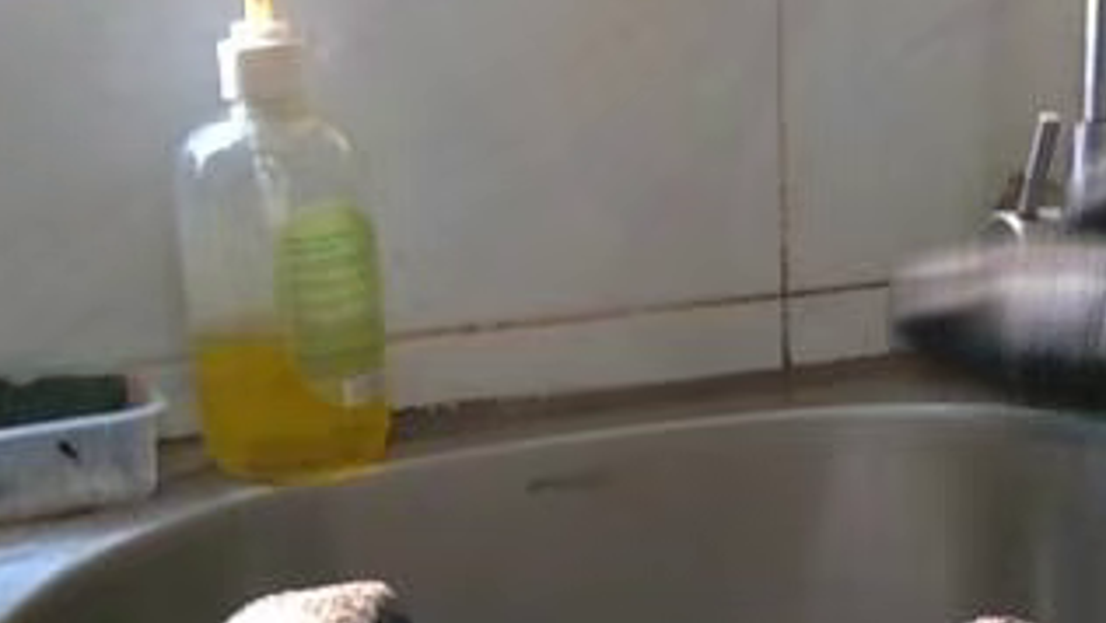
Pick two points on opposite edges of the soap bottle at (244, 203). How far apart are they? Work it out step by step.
Physical span ≈ 6.6 cm
Opposite edges: (175, 212), (363, 190)
Apparent span = √((363 − 175)² + (212 − 190)²) = 189 px
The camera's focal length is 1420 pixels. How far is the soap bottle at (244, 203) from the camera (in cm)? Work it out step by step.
Distance from the camera = focal length × physical span / apparent span = 1420 × 6.6 / 189 = 49.6 cm
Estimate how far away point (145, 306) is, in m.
0.54
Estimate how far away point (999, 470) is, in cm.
54.5
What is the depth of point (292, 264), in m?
0.49
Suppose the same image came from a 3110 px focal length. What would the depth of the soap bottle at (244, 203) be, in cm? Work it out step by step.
Distance from the camera = focal length × physical span / apparent span = 3110 × 6.6 / 189 = 108.6 cm
